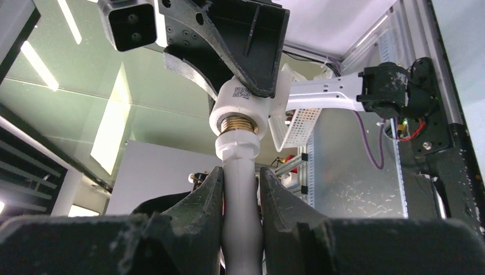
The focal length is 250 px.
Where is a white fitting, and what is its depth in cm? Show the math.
Location: (236, 102)
Opposite edges: (215, 102), (267, 122)
Apparent size = √((267 − 215)² + (122 − 102)²) = 56 px
Real size ≈ 3.5 cm
Distance = focal length × real size / apparent size = 250 × 3.5 / 56 = 15.6 cm
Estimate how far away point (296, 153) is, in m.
1.041
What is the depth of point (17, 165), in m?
2.445
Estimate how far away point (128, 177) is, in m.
1.916
